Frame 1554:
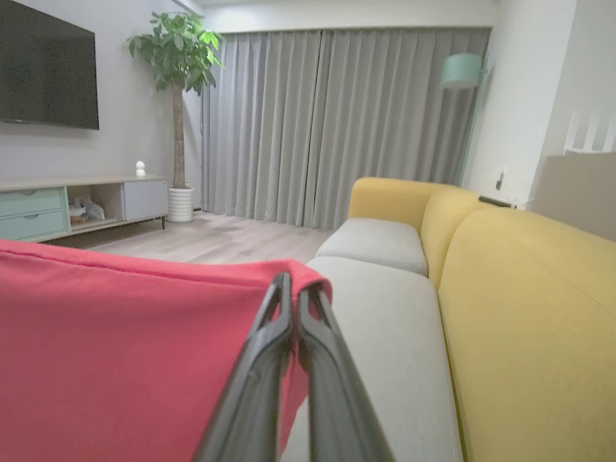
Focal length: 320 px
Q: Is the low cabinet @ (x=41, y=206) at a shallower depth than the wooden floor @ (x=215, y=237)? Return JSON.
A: {"answer": true}
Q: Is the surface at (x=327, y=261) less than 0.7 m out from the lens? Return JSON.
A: {"answer": false}
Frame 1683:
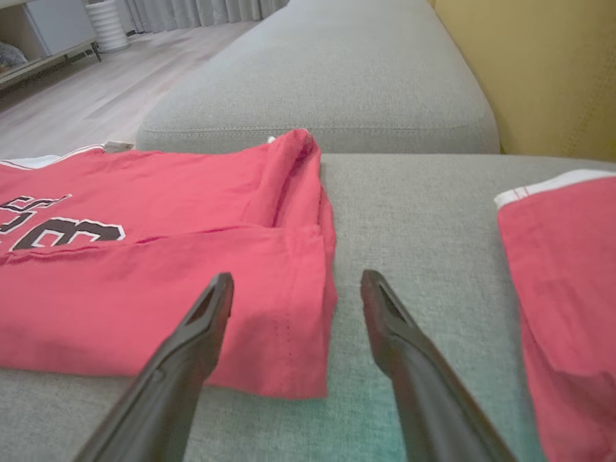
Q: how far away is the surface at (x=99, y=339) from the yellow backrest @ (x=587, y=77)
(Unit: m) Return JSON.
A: {"answer_m": 0.49}
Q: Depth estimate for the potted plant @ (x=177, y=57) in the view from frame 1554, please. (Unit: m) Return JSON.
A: {"answer_m": 2.86}
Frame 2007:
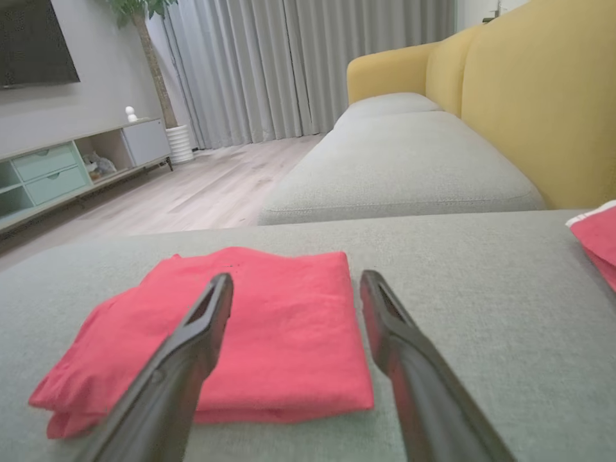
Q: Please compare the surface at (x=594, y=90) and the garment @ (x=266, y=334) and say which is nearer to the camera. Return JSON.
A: {"answer": "garment @ (x=266, y=334)"}
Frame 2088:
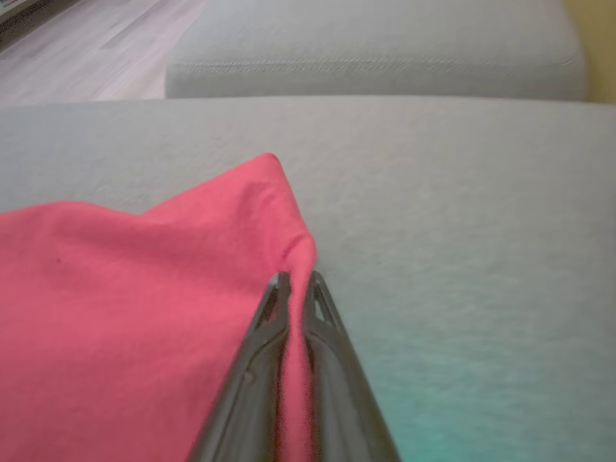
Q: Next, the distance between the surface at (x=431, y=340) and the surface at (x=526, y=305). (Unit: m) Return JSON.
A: {"answer_m": 0.04}
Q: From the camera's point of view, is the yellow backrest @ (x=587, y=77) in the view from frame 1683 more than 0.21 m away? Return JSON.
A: {"answer": true}
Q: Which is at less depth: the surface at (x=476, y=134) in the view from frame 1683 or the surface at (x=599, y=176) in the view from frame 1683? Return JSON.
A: {"answer": "surface at (x=599, y=176) in the view from frame 1683"}
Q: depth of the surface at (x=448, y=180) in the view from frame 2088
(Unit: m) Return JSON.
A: {"answer_m": 0.18}
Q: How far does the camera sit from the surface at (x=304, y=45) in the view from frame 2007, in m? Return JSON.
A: {"answer_m": 3.34}
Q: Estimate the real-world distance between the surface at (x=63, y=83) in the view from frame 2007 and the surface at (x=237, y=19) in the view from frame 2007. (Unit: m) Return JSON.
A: {"answer_m": 1.89}
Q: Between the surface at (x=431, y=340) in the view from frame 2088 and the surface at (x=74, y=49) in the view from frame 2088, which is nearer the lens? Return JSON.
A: {"answer": "surface at (x=431, y=340) in the view from frame 2088"}
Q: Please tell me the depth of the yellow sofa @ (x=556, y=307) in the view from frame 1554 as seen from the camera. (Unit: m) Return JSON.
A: {"answer_m": 0.46}
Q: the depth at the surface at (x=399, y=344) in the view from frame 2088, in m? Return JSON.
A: {"answer_m": 0.12}
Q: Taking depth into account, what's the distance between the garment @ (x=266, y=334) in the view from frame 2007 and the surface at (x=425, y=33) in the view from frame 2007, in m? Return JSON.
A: {"answer_m": 3.62}
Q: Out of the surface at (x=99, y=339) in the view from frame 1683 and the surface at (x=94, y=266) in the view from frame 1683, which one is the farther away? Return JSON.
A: {"answer": "surface at (x=94, y=266) in the view from frame 1683"}
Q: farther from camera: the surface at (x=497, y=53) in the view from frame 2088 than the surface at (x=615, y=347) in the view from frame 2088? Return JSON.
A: {"answer": true}
